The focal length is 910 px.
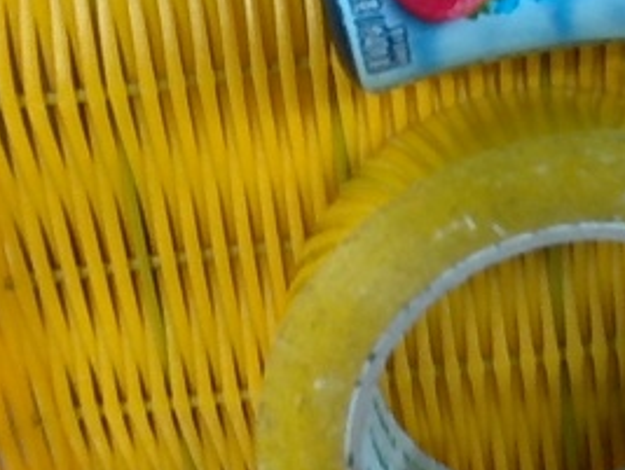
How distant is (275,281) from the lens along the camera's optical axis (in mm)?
199

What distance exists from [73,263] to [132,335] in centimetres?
2.0

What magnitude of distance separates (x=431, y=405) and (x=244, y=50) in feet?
0.288

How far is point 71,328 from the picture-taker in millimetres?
208

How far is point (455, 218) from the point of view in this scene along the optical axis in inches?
5.56

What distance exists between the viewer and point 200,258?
0.654ft

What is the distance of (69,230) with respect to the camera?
0.203 m

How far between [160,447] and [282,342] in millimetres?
79

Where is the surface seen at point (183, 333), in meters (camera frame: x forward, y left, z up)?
(0.206, 0.028, -0.022)

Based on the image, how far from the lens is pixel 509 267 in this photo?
7.63 inches

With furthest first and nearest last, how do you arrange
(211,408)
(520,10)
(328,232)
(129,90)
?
(211,408) → (129,90) → (328,232) → (520,10)

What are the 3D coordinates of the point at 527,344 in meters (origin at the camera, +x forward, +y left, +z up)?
(0.197, -0.048, -0.024)

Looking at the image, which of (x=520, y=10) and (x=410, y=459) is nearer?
(x=520, y=10)

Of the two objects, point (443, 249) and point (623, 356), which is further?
point (623, 356)

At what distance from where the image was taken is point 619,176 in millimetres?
136

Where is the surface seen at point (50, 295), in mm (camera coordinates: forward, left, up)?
(206, 56, -13)

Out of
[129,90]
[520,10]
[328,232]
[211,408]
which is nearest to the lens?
[520,10]

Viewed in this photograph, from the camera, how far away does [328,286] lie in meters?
0.147

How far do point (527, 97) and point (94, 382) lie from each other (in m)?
0.116

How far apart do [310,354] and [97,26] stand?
0.083 m

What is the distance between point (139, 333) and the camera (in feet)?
0.682

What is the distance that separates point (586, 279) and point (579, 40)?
0.224ft

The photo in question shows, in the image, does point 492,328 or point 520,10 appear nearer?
point 520,10
